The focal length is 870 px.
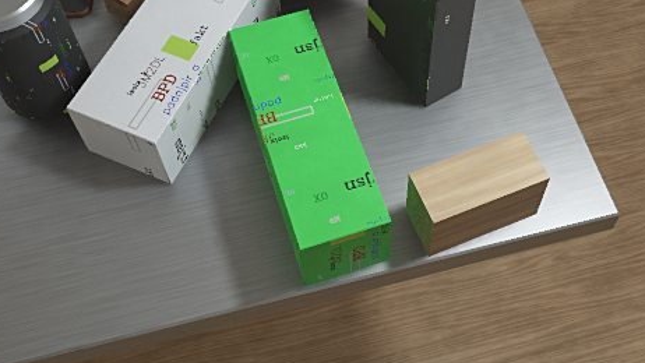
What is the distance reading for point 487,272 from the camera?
1.500 m

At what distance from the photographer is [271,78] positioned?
68.8cm

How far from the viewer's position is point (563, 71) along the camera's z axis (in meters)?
1.688

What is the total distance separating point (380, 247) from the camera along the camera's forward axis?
2.169 ft

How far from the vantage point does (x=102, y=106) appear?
687mm

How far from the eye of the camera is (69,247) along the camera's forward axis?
0.706m

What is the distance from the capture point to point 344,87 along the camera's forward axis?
0.767 m

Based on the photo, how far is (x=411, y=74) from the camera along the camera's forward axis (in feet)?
2.435

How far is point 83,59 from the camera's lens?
0.753 metres
